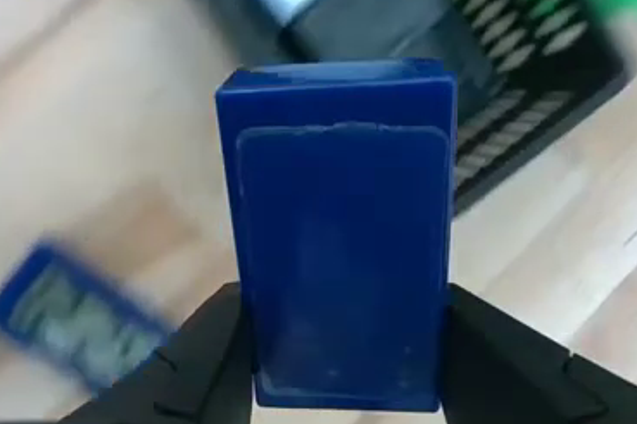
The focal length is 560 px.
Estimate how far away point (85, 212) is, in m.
0.198
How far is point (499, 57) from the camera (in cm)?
22.3
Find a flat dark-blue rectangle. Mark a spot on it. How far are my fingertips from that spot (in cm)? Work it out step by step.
Where the fingertips would meet: at (348, 304), depth ≈ 11.0 cm
Flat dark-blue rectangle: at (335, 238), depth ≈ 8.3 cm
Ahead = object depth - fingertip depth = 8.3 - 11.0 = -2.7 cm
Right of the fingertips ≈ -0.4 cm
Down from the fingertips ≈ -1.4 cm
Straight-line distance = √(ahead² + right² + down²) = √((-2.7)² + (-0.4)² + (-1.4)²) = 3.1 cm
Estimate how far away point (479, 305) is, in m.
0.093
